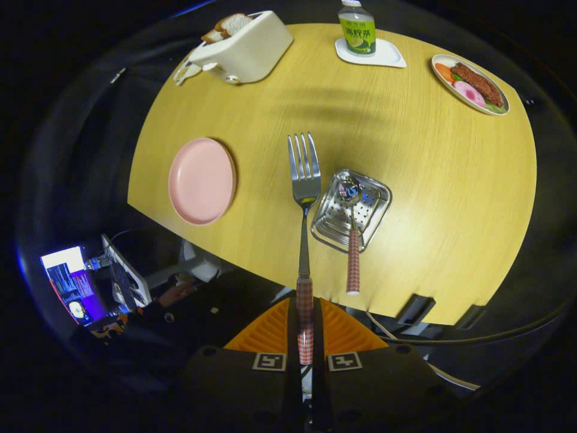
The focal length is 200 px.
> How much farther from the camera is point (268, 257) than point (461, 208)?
5.6in
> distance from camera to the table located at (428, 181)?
9.9in
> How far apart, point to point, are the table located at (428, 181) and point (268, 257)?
12.8in
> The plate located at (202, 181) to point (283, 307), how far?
14.9in
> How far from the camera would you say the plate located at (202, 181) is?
16.0in
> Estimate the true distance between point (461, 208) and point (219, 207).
18.0in
